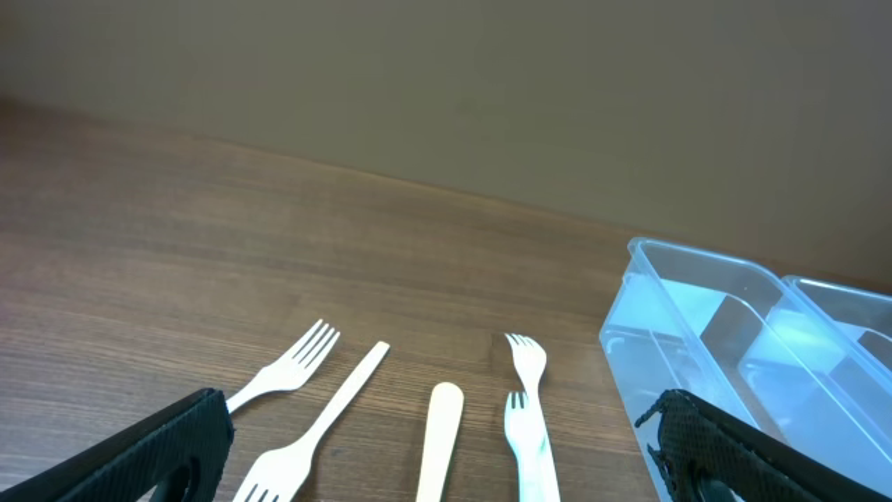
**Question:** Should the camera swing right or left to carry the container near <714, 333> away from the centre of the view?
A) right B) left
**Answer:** B

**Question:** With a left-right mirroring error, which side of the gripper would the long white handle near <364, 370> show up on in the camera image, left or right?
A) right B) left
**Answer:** A

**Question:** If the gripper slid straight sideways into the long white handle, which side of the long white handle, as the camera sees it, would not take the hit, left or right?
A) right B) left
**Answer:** B

